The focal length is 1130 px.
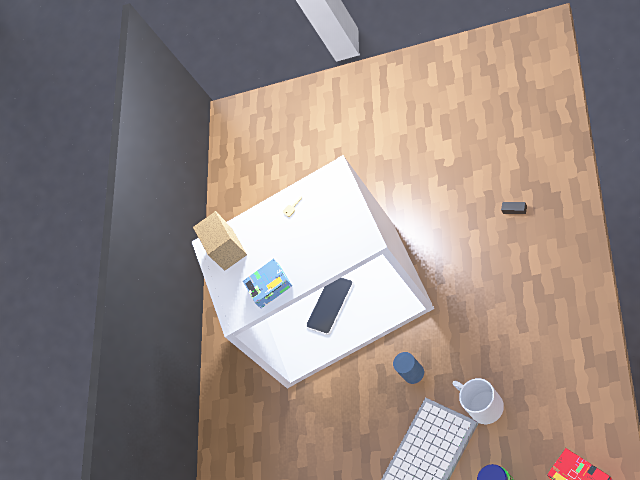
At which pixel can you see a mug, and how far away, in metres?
(480,400), 2.368 metres

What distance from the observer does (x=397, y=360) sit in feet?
7.926

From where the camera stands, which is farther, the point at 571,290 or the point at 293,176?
the point at 293,176

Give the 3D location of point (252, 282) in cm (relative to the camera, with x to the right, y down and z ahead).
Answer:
(-13.9, 8.7, 231.8)

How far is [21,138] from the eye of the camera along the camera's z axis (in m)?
4.511

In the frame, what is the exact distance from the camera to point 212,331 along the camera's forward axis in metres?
2.723

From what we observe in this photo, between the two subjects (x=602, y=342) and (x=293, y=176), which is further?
(x=293, y=176)

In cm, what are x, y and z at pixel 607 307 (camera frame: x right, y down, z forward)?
(60.0, 14.1, 235.4)

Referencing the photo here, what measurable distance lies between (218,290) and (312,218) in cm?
25.0

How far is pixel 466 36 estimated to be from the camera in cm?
282.4

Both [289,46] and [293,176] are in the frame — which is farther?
[289,46]

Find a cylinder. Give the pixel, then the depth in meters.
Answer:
(408, 367), 2.398 meters

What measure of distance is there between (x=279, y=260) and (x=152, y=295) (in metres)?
0.358

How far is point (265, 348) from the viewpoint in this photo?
2.506 metres

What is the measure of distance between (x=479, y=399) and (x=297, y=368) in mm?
434

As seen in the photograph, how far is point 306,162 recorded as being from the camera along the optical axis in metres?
2.844

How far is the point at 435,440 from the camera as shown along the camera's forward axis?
235.3 centimetres

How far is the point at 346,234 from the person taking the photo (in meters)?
2.314

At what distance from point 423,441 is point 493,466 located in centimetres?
20.8
